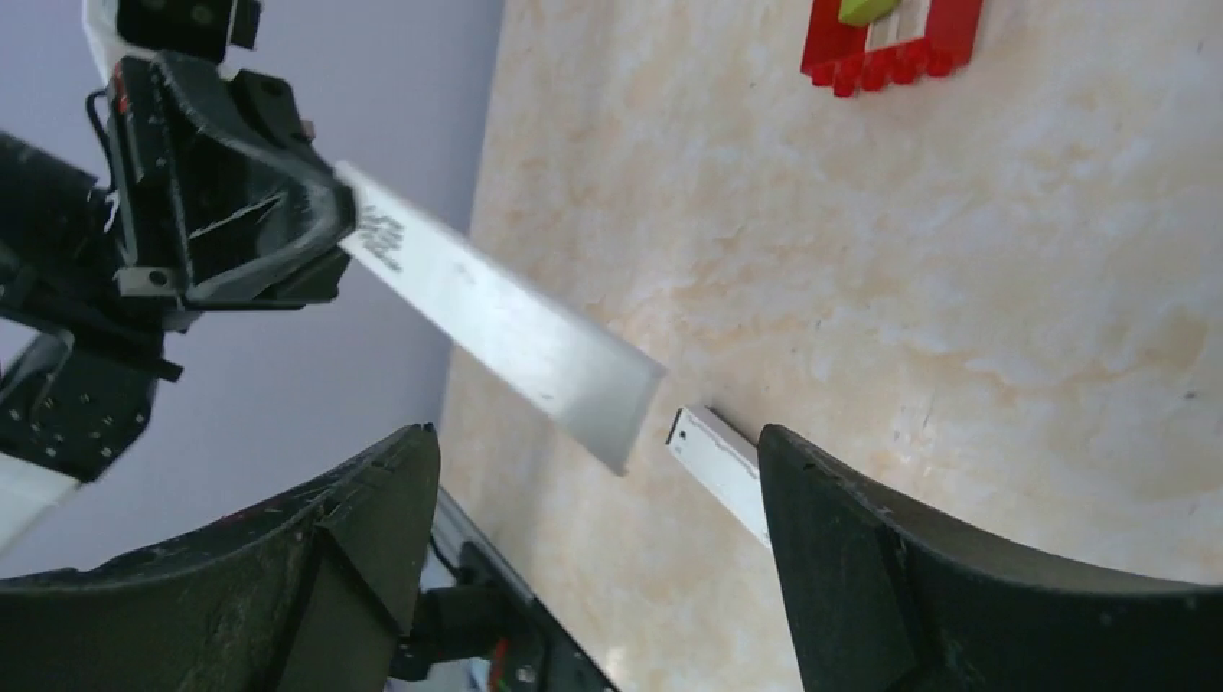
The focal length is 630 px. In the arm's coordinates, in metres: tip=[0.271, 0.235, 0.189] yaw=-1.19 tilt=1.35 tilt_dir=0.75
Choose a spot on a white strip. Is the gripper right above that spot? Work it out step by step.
White strip: at (567, 364)
Going straight down, the gripper lands at: (595, 436)
Offset right in the image ≈ 0.000 m
Offset up in the image ≈ 0.016 m
Image right, in the arm's axes = (cos(yaw), sin(yaw)) = (cos(-1.19), sin(-1.19)) = (0.372, -0.928)
Image up, in the arm's axes = (-sin(yaw), cos(yaw)) = (0.928, 0.372)
Move = offset right × image right + offset up × image up = 0.000 × (0.372, -0.928) + 0.016 × (0.928, 0.372) = (0.015, 0.006) m
New position = tip + move = (0.271, 0.235) + (0.015, 0.006) = (0.286, 0.241) m
Distance to move = √(0.015² + 0.006²) = 0.016 m
Lined up (within 0.02 m)? 0.016 < 0.02, so yes
